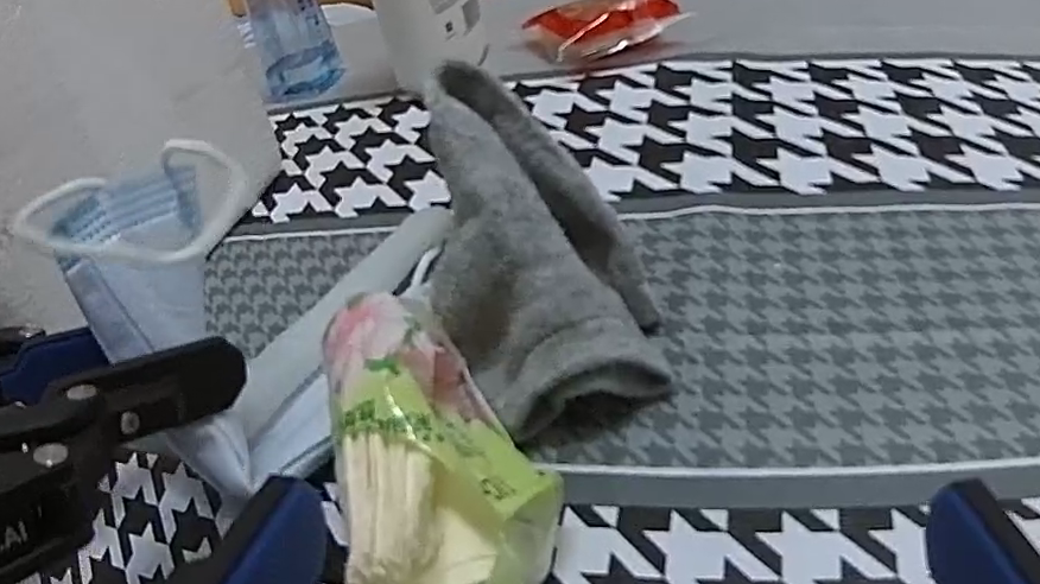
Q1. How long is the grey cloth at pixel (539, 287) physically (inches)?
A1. 3.6 in.

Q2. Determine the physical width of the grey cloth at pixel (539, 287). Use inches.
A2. 1.9 in.

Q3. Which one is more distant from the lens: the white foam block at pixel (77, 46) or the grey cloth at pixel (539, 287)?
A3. The white foam block.

